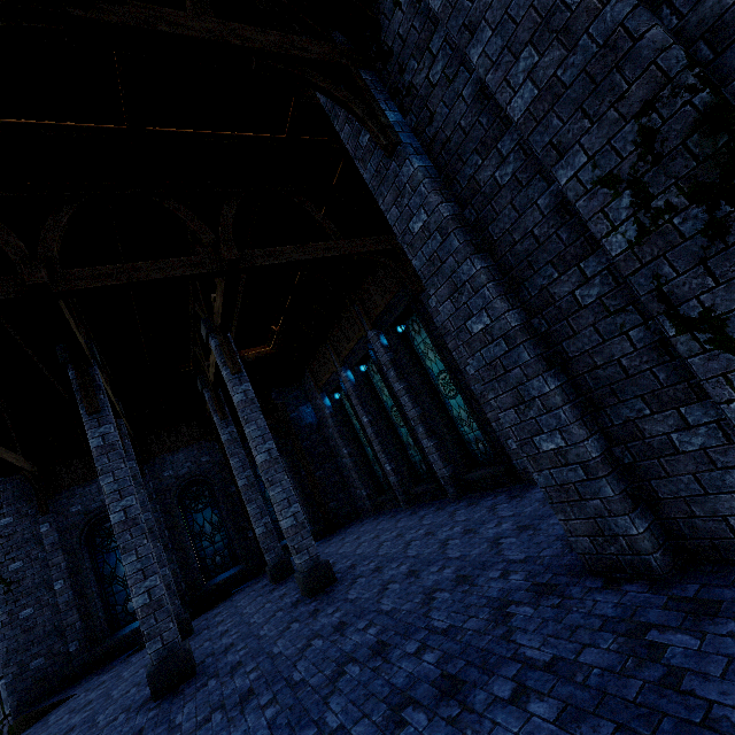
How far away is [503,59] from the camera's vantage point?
3.21 m

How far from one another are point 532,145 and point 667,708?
4154 millimetres

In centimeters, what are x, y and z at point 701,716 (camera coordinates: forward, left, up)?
(209, -189, -198)

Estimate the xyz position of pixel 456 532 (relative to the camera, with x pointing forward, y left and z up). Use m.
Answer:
(7.64, -1.85, -3.43)

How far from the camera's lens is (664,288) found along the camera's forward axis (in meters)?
2.73

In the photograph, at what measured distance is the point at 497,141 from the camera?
12.3 feet

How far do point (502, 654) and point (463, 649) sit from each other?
0.49 metres

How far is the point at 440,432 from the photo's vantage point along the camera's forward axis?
10.9 m

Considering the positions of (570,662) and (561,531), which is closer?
(570,662)

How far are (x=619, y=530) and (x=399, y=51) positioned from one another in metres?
5.83

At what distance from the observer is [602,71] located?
8.79 ft

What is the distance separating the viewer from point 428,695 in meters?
3.32

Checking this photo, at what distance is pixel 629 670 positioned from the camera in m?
2.59

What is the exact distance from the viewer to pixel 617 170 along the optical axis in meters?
2.77

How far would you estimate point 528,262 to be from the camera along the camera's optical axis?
3.84 m

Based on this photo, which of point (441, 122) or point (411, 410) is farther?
point (411, 410)

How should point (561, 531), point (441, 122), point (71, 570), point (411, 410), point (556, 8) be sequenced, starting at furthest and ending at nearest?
1. point (71, 570)
2. point (411, 410)
3. point (561, 531)
4. point (441, 122)
5. point (556, 8)

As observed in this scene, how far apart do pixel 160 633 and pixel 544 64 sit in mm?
9938

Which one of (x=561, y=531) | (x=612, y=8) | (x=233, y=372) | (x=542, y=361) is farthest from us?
(x=233, y=372)

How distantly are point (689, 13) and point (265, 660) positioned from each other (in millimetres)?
8706

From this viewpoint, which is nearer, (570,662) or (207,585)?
(570,662)

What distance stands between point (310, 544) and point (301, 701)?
170 inches

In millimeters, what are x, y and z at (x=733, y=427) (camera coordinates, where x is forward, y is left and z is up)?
(2650, -2638, -435)
